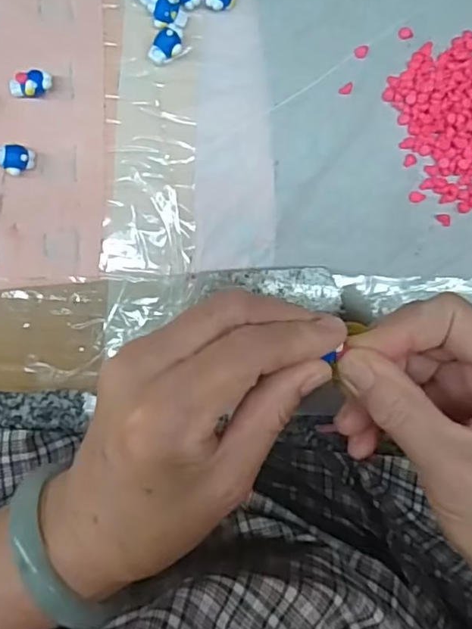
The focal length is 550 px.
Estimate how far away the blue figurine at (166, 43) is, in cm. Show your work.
Opposite edges: (165, 27), (165, 63)
Actual size ≈ 2.0 cm
Size in pixels = 63 - 27 = 36 px
Distance = focal length * actual size / size in pixels = 550 * 2.0 / 36 = 30.6 cm
